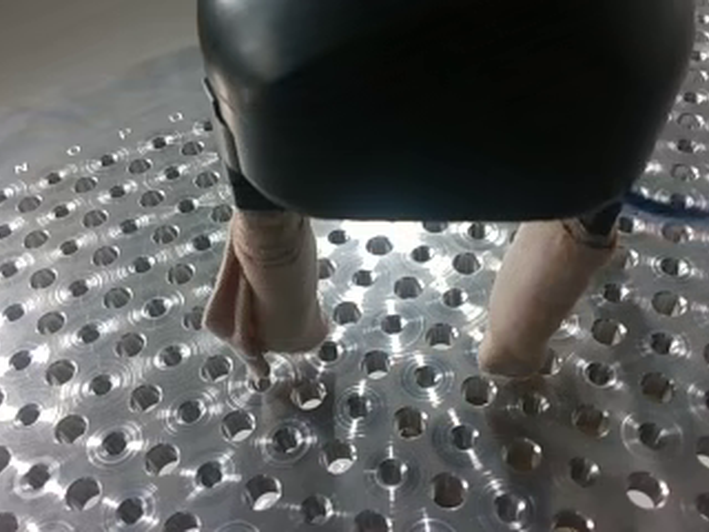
Q1. Please compute the straight-line distance between the surface at (395, 391) and the surface at (546, 433). (in cm)
A1. About 3.9 centimeters.

Q2. Estimate how far from the lens the surface at (94, 362) is. (in cm)
A2. About 19.4 centimeters.

Q3. Assess if the surface at (696, 504) is at a larger distance from the camera than the surface at (395, 391).
A3. Nope.

Q4. How far are the surface at (171, 231) and the surface at (632, 364) from each other (cm)?
A4. About 15.0 centimeters.

Q5. Between the surface at (171, 231) and the surface at (546, 433), which is further from where the shot was taken?
A5. The surface at (171, 231).

Q6. what is distance of the surface at (632, 364) to the camera
(in cm)
A6. About 17.4 centimeters.

Q7. How far into the scene is the surface at (399, 377), counting from the camera (cm)?
A7. About 17.9 centimeters.

